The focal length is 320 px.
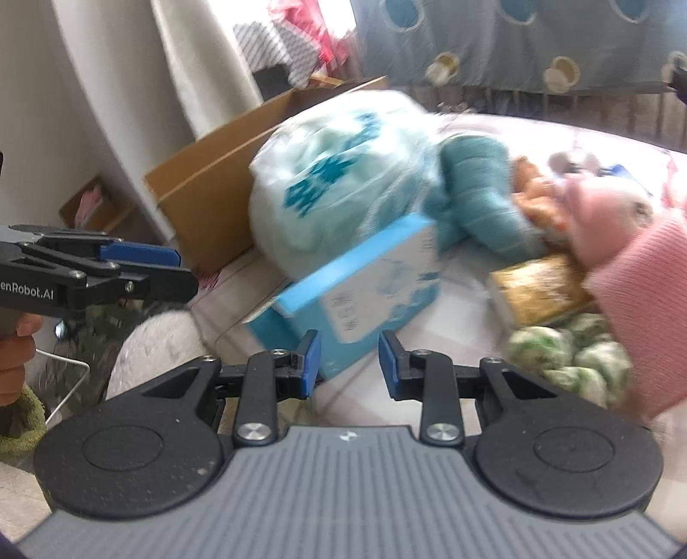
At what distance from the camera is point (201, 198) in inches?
13.51

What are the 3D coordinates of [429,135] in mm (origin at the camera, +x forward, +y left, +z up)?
(307, -83, 132)

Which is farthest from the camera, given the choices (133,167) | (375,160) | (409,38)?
(409,38)

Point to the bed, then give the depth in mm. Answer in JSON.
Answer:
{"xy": [451, 310], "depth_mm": 240}

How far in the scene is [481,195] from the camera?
256 mm

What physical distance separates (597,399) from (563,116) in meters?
1.53

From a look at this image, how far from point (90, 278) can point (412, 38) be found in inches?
65.88

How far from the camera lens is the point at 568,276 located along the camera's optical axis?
199 millimetres

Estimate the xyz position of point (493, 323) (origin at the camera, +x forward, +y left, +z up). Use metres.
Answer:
(0.221, -0.108, -0.044)

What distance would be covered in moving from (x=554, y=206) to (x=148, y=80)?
1078 millimetres

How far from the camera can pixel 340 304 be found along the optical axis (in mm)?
195

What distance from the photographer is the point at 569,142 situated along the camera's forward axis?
14.45 inches

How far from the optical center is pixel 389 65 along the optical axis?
4.831ft

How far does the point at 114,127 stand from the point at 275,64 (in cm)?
65.9

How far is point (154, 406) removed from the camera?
0.06 m

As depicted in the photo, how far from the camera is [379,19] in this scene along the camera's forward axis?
1.29 meters

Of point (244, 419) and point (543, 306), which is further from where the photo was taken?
point (543, 306)

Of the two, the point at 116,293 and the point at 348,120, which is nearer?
the point at 116,293
